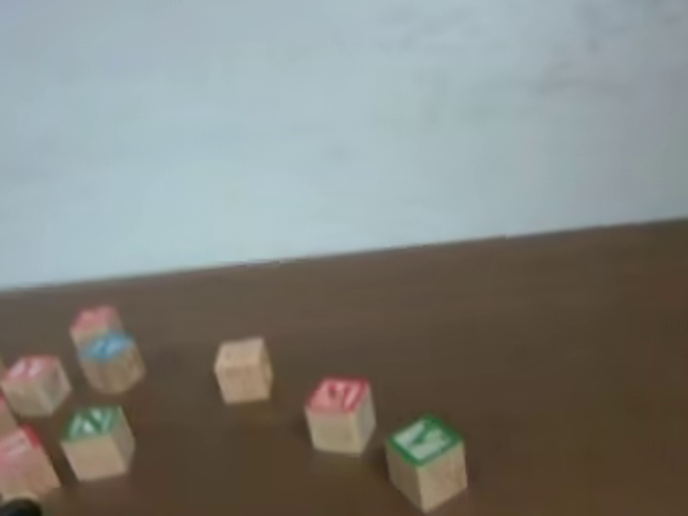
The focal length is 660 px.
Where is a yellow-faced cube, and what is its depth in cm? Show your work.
Pixel: (243, 369)
Endpoints: (239, 340), (247, 402)
Apparent span = √((247 − 239)² + (402 − 340)²) = 63 px
Real span ≈ 4.2 cm
Depth = focal length × real span ÷ apparent span = 660 × 4.2 ÷ 63 = 44.0 cm
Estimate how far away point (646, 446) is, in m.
0.354
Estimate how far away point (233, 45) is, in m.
0.565
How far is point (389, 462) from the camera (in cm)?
34.6
